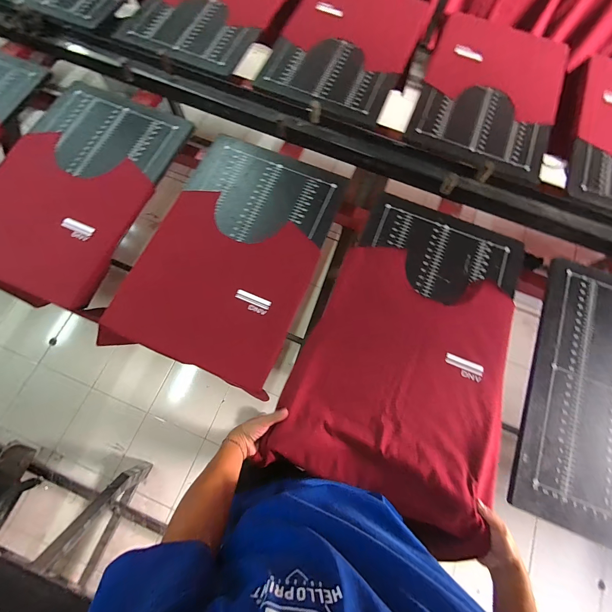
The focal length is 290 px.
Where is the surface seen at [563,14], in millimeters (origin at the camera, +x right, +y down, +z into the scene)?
(1211, -1370, 1374)

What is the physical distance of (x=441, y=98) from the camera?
91.1 centimetres

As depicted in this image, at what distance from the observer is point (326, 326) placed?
0.664 metres

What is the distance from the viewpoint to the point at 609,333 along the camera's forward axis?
0.711m

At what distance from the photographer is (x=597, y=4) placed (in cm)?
133.7

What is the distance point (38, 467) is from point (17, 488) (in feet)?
0.289

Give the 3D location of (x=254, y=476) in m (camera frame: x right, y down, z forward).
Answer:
(-0.128, 0.428, 0.734)

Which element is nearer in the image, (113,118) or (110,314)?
(110,314)

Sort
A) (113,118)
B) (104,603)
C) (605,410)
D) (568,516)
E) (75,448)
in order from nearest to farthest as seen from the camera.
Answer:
1. (104,603)
2. (568,516)
3. (605,410)
4. (113,118)
5. (75,448)

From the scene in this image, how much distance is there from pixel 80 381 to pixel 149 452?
1.998 ft

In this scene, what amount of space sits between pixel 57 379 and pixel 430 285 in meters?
1.904

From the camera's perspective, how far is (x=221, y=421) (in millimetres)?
1493

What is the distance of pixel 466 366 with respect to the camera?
0.662 meters

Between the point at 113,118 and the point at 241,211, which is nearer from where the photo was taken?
the point at 241,211

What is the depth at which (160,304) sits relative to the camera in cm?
70.5

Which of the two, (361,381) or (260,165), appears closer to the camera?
(361,381)

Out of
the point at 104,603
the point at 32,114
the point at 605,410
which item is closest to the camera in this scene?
the point at 104,603

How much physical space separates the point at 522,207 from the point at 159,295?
100.4cm

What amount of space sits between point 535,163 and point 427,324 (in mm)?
608

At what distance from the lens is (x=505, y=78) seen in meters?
1.076

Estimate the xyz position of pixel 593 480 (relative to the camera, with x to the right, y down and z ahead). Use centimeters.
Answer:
(60.0, 36.5, 61.1)

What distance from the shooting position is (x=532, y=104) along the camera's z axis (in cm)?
99.8

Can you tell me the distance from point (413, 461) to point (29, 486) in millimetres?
1648
